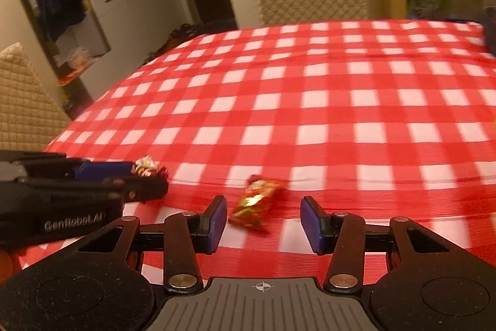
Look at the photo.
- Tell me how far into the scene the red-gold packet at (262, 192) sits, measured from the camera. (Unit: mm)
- about 199 mm
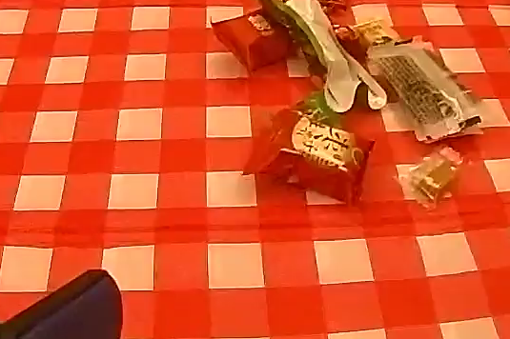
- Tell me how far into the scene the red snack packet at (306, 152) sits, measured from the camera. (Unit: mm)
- about 377 mm
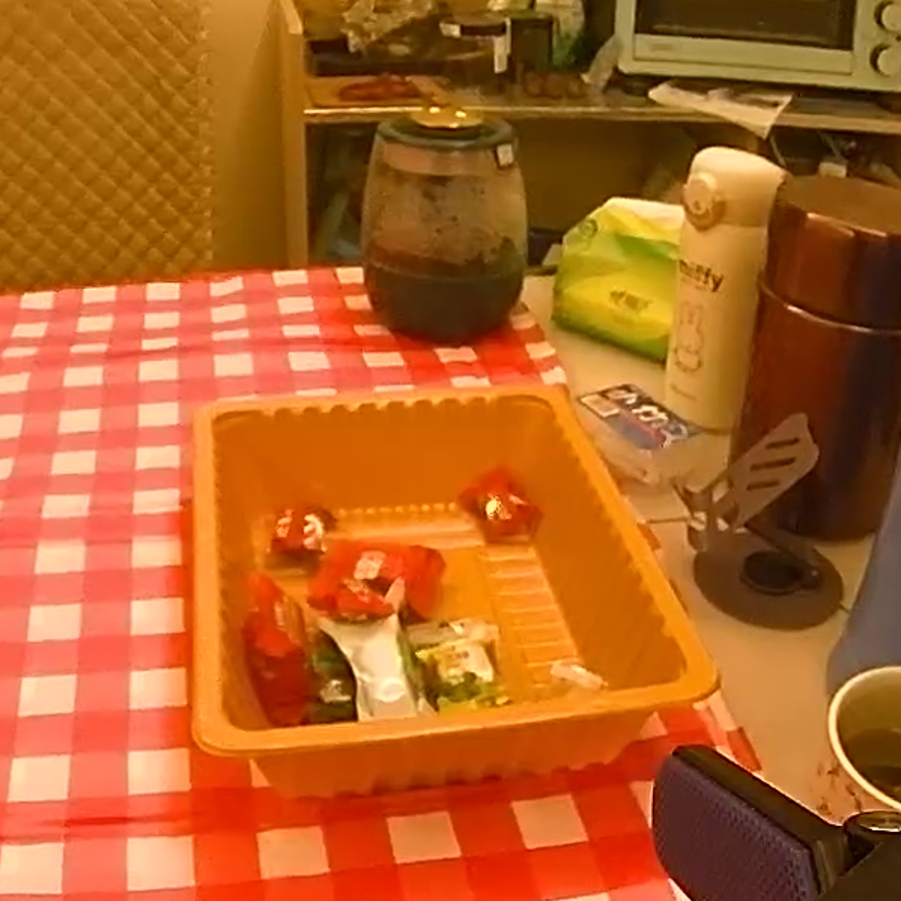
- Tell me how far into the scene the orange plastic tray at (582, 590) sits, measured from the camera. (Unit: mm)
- about 556 mm
